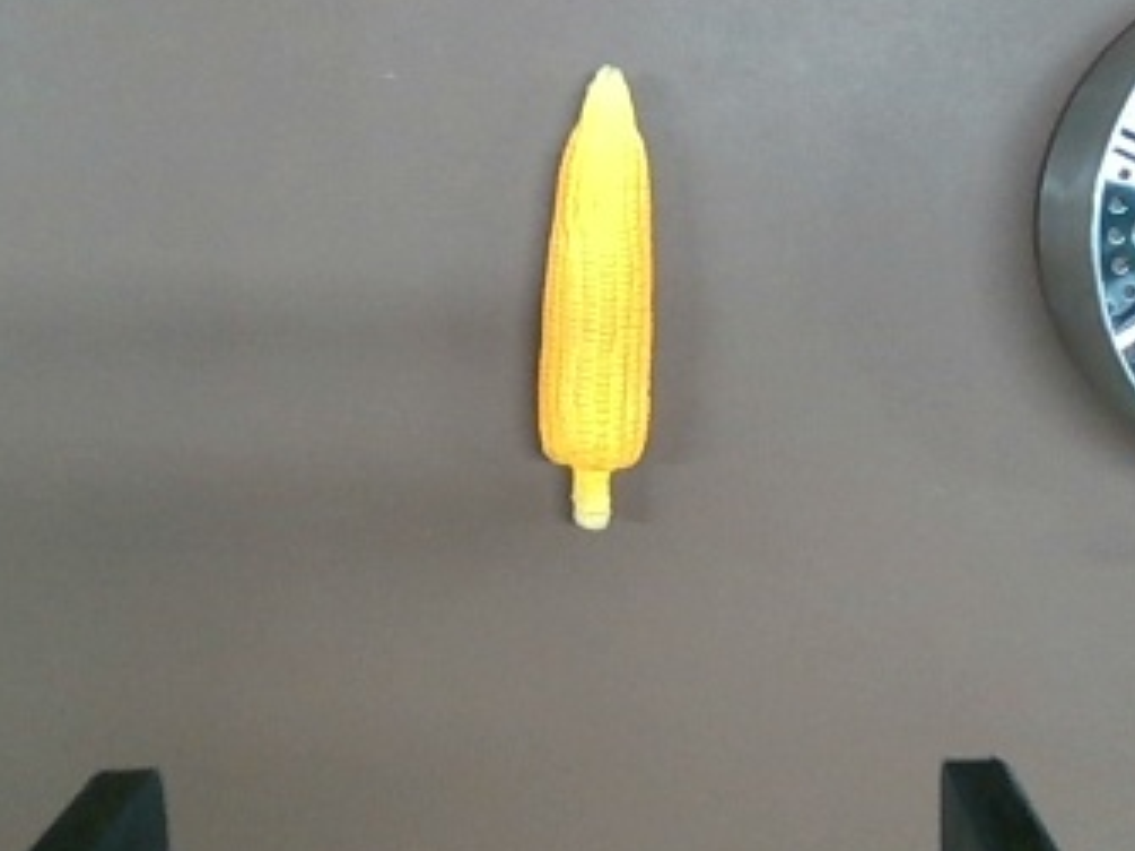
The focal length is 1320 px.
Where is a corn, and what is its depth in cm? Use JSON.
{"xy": [594, 320], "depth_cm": 57.1}
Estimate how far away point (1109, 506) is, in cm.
62.6
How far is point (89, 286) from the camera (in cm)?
61.5
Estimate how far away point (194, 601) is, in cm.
63.5
